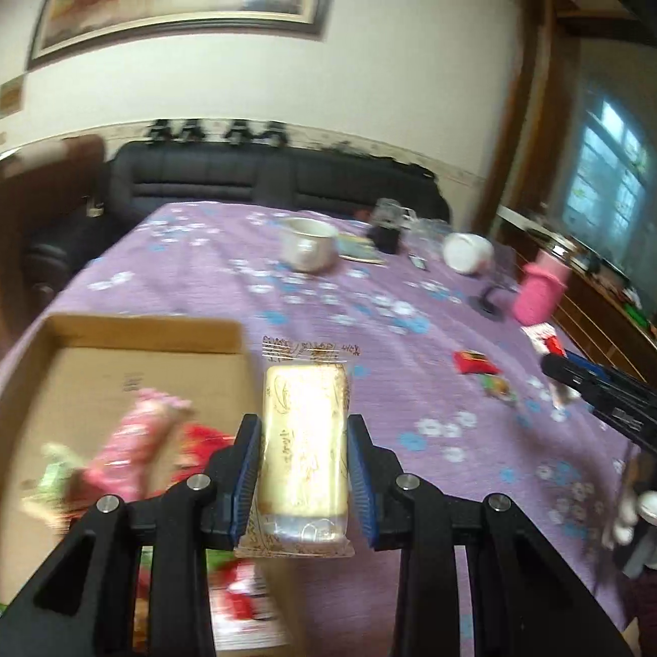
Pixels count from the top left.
1. What's the camera's distance to the white mug located at (307, 240)?
41.0 centimetres
2. What's the length of the vector from the white mug located at (307, 240) to the cardboard box located at (68, 391)?
33.9 centimetres
3. In this picture, how far from the camera is the cardboard box located at (68, 391)?
20.8 centimetres
4. Quick check: width of the white mug located at (307, 240)?
7.9 centimetres
